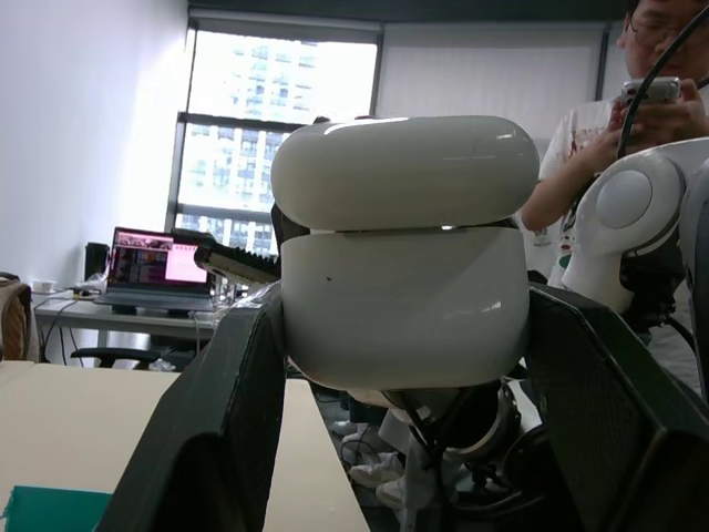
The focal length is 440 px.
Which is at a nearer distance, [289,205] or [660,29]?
[289,205]

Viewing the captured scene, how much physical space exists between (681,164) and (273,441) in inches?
11.46

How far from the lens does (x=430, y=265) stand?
3.51 inches

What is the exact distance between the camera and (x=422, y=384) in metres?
0.09

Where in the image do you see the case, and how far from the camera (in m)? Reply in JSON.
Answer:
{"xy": [406, 299], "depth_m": 0.089}

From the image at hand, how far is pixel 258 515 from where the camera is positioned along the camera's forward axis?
0.07 meters

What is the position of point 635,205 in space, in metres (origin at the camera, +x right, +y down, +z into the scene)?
(0.178, -0.041, 0.268)

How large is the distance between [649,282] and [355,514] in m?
0.28

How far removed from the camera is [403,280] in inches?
3.52

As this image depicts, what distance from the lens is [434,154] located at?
0.08m

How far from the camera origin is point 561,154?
3.315ft

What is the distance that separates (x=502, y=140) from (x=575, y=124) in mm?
1097

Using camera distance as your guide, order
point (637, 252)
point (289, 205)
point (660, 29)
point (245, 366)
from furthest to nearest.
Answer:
point (660, 29) > point (637, 252) > point (289, 205) > point (245, 366)

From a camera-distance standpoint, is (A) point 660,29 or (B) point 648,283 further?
(A) point 660,29

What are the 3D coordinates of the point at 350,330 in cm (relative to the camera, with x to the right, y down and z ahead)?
(0.0, 1.2, 8.9)

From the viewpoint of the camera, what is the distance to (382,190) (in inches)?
3.25

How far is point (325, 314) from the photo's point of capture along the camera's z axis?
3.56 inches

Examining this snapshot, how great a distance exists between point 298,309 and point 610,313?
5.9 cm
